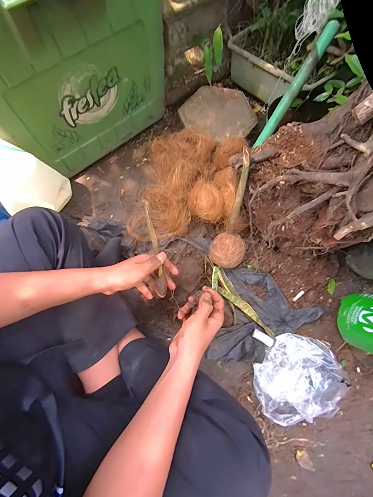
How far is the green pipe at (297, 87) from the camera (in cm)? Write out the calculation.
Edges: (336, 20), (257, 146)
True size ≈ 33.2 cm
Size in the image = √((336 - 257)² + (146 - 20)²) = 149 px
Focal length ≈ 250 px
Depth = focal length × true size / size in the image = 250 × 33.2 / 149 = 55.7 cm
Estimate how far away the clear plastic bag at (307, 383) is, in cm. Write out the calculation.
Edges: (253, 383), (350, 383)
True size ≈ 22.6 cm
Size in the image = 350 - 253 = 97 px
Depth = focal length × true size / size in the image = 250 × 22.6 / 97 = 58.2 cm
